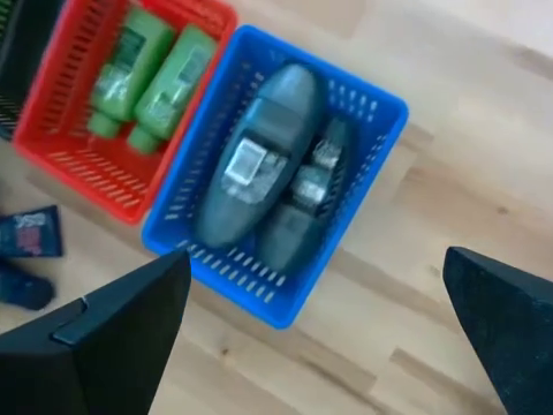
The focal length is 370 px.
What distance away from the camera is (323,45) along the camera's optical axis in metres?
0.264

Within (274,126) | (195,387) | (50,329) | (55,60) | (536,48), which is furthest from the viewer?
(195,387)

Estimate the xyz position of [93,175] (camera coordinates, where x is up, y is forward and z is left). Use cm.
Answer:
(2.3, 27.8, 13.3)

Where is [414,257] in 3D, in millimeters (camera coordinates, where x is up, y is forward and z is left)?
(-36, 262, -98)

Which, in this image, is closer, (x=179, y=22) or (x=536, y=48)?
(x=536, y=48)

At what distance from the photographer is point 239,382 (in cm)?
30.5

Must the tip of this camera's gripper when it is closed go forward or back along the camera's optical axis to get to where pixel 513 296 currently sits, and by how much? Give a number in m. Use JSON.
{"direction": "back", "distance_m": 0.026}

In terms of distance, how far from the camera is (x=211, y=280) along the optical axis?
0.240 meters

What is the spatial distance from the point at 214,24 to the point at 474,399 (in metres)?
0.316

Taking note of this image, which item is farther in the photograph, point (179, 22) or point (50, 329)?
point (179, 22)

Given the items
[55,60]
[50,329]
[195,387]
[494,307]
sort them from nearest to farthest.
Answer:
[50,329] < [494,307] < [55,60] < [195,387]

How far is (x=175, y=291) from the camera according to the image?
95 millimetres

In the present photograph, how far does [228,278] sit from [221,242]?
0.024m

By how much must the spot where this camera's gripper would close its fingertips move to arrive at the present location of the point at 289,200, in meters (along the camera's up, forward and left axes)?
(0.024, 0.130, 0.006)

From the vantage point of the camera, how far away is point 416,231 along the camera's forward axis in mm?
260

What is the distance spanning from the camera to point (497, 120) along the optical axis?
0.788 ft

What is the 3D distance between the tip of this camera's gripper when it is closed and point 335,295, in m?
0.179

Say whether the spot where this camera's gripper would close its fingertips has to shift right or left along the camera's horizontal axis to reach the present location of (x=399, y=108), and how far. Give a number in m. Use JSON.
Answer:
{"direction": "right", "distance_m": 0.051}

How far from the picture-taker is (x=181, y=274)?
0.329 feet

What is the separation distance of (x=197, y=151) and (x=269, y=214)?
0.061 m

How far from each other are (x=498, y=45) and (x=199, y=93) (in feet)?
0.636

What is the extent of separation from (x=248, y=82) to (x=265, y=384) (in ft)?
0.754

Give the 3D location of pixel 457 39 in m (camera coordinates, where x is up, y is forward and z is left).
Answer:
(0.111, 0.242, -0.120)

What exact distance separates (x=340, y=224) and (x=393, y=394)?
0.500 feet

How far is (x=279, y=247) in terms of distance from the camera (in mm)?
244

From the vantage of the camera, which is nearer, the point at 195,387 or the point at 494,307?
the point at 494,307

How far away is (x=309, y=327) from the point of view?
28.6 cm
